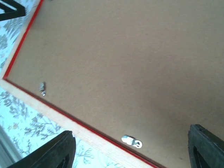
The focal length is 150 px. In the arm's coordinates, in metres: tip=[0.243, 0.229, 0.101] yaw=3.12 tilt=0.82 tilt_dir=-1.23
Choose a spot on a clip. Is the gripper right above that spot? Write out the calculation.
Clip: at (132, 142)
Where the gripper would land: (153, 136)
Gap right in the image ≈ -0.026 m
Gap up in the image ≈ -0.007 m
Image right, in the arm's axes = (cos(yaw), sin(yaw)) = (cos(3.12), sin(3.12)) = (-1.000, 0.022)
Image up, in the arm's axes = (-sin(yaw), cos(yaw)) = (-0.022, -1.000)
Move = gap right × image right + gap up × image up = -0.026 × (-1.000, 0.022) + (-0.007) × (-0.022, -1.000) = (0.026, 0.006) m
New position = tip + move = (0.243, 0.229) + (0.026, 0.006) = (0.269, 0.235) m
Length of the move = √(0.026² + 0.006²) = 0.027 m
Lined up (within 0.02 m)? 0.027 ≥ 0.02, so no
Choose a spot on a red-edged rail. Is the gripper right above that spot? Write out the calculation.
Red-edged rail: at (78, 126)
Where the gripper would land: (153, 136)
Gap right in the image ≈ -0.102 m
Gap up in the image ≈ 0.013 m
Image right, in the arm's axes = (cos(yaw), sin(yaw)) = (cos(3.12), sin(3.12)) = (-1.000, 0.022)
Image up, in the arm's axes = (-sin(yaw), cos(yaw)) = (-0.022, -1.000)
Move = gap right × image right + gap up × image up = -0.102 × (-1.000, 0.022) + 0.013 × (-0.022, -1.000) = (0.102, -0.015) m
New position = tip + move = (0.243, 0.229) + (0.102, -0.015) = (0.345, 0.214) m
Length of the move = √(0.102² + (-0.015)²) = 0.103 m
Lined up (within 0.02 m)? 0.103 ≥ 0.02, so no
